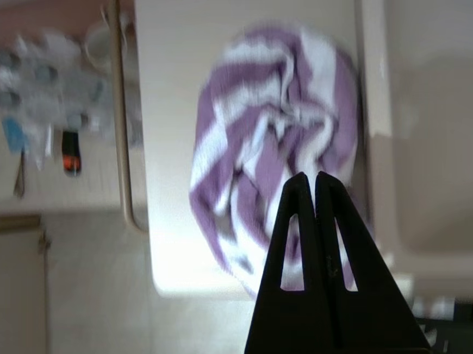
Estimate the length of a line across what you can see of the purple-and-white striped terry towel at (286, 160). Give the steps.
True size ≈ 12.5 cm
Opposite edges: (194, 152), (352, 167)
Size in pixels = √((352 − 194)² + (167 − 152)²) = 159 px
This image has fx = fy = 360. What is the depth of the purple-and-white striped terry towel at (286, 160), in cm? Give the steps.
Depth = focal length × true size / size in pixels = 360 × 12.5 / 159 = 28.3 cm
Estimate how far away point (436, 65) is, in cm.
31.0
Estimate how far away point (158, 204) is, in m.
0.36
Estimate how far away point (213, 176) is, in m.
0.28
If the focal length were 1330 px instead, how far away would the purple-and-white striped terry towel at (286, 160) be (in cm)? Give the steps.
Depth = focal length × true size / size in pixels = 1330 × 12.5 / 159 = 104.6 cm
